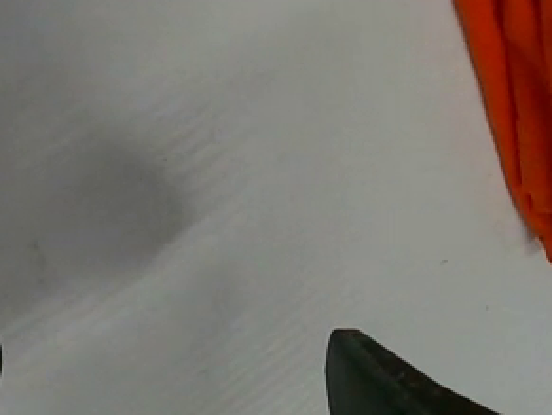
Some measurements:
distance from camera to the surface at (293, 332):
211 millimetres
less depth (the surface at (351, 97) vs the surface at (112, 108)):
The surface at (112, 108)
depth to the surface at (165, 194):
182 millimetres
the surface at (245, 368) z distance from camera:
208 millimetres
range to the surface at (23, 262):
170 millimetres
